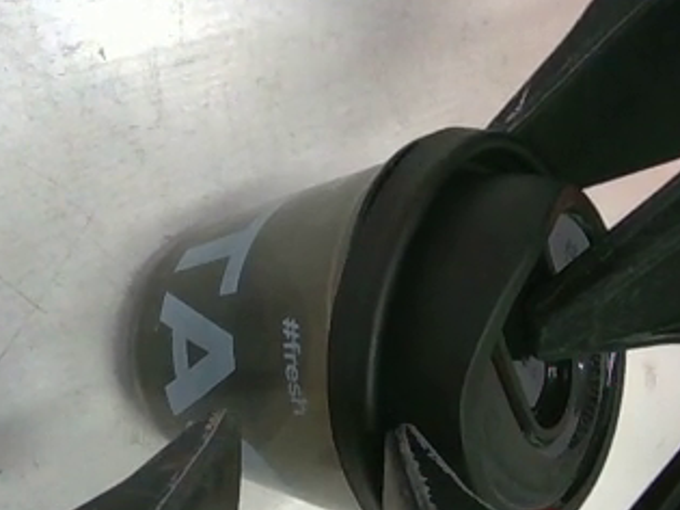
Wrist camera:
Prompt: Can you tell if the surface at [445, 329] is closer to the camera than the surface at [78, 271]?
[A] No
[B] Yes
Response: B

Prompt: Estimate the camera's range to the surface at [497, 5].
[A] 0.734m
[B] 0.343m
[C] 1.571m
[D] 0.160m
Response: B

Prompt: Which lies at the greater depth: the surface at [132, 217] or the surface at [415, 338]?
[A] the surface at [415, 338]
[B] the surface at [132, 217]
Response: B

Prompt: What's the as-the-crow-flies distance from the surface at [78, 271] to the surface at [534, 340]?
[A] 0.193m
[B] 0.329m
[C] 0.114m
[D] 0.560m
Response: C

Prompt: For this image, determine the depth of the surface at [361, 424].
[A] 0.085m
[B] 0.145m
Response: B

Prompt: What's the camera depth reading for the surface at [534, 340]?
[A] 0.163m
[B] 0.078m
[C] 0.038m
Response: A

